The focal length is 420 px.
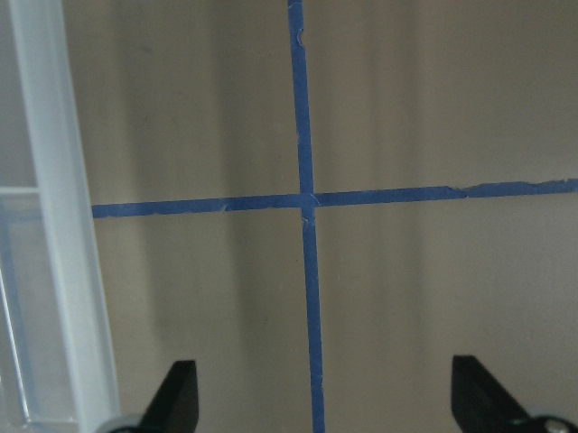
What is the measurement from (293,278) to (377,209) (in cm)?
8.3

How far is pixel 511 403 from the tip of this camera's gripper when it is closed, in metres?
0.067

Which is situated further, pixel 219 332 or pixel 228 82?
pixel 219 332

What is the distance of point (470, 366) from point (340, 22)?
24.0cm

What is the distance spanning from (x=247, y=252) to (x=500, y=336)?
205 mm

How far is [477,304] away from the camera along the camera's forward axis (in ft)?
1.039

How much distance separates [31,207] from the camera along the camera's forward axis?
0.322 m

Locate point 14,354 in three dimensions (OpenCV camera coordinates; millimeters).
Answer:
(-232, 117, 344)

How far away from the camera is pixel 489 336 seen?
32.0 centimetres

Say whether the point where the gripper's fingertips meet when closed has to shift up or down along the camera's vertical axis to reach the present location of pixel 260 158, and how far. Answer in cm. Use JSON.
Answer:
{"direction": "up", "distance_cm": 10.1}

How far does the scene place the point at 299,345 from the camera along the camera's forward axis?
0.330m

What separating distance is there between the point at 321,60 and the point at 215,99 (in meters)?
0.081

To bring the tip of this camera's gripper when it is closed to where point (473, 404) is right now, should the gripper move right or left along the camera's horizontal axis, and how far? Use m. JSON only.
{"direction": "right", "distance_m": 0.044}

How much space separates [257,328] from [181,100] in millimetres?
183

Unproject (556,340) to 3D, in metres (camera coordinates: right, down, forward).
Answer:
(0.201, 0.097, 0.318)

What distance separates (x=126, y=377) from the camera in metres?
0.343

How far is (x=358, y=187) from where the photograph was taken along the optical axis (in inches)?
12.08

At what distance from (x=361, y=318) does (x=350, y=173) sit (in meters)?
0.113

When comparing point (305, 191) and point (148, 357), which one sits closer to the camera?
point (305, 191)

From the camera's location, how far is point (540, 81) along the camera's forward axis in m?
0.288

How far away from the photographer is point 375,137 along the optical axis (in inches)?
11.83

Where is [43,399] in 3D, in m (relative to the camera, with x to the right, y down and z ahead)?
(-0.211, 0.157, 0.350)

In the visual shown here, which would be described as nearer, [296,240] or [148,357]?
[296,240]

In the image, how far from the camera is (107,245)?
0.324 m

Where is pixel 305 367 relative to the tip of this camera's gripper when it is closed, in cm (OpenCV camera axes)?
(-0.2, 6.3, 17.3)
